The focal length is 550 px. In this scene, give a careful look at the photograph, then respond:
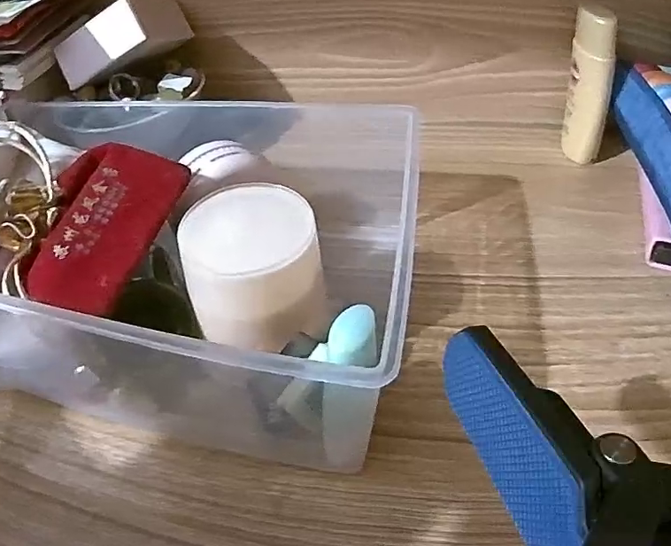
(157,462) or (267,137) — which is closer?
(157,462)

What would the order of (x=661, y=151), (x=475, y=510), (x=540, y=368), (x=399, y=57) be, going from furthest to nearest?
(x=399, y=57)
(x=661, y=151)
(x=540, y=368)
(x=475, y=510)

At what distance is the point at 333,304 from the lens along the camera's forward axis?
26.9 centimetres

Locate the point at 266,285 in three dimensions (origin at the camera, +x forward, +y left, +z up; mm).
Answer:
(193, 24, -5)

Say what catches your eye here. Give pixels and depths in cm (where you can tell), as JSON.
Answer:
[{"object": "cream bottle", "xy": [590, 83], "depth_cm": 30.3}, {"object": "clear plastic bin", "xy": [404, 212]}, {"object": "white candle jar", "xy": [250, 261], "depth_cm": 19.3}, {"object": "red case", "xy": [108, 225], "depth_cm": 20.0}]

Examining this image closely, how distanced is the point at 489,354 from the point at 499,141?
0.30 m

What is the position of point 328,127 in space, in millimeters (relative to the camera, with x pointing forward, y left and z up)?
(270, 2, 73)

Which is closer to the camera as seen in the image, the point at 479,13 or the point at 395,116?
the point at 395,116

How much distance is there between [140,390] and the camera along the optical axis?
7.39 inches

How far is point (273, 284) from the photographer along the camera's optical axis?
0.636 feet

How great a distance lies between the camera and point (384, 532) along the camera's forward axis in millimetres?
185

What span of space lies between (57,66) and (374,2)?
0.736 feet

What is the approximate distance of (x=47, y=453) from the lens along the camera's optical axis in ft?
0.67

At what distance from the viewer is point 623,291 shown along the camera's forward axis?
0.26 m

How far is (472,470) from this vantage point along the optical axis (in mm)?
202

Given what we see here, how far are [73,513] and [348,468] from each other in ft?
0.35

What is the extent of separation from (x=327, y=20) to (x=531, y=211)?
0.19 metres

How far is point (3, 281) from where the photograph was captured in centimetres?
20.4
